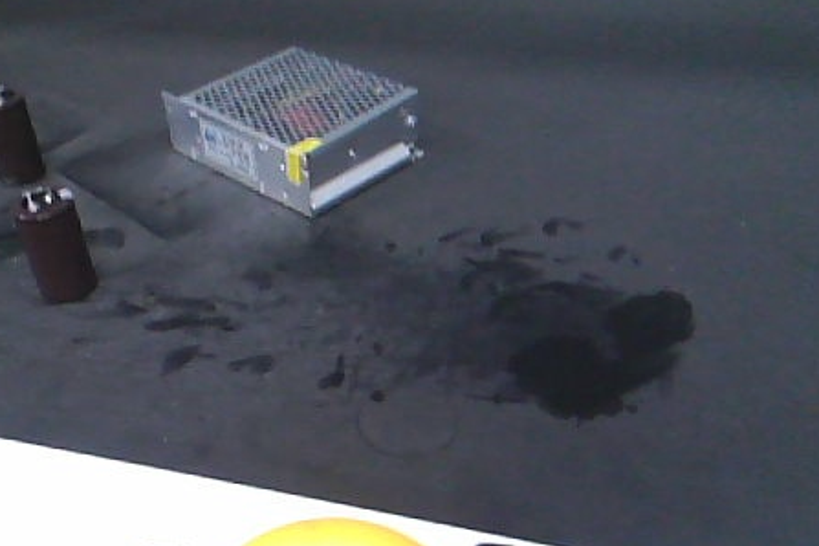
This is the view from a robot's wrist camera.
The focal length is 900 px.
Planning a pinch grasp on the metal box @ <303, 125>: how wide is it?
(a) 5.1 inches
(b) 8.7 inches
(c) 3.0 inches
a
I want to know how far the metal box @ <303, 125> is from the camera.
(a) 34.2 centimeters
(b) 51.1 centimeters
b
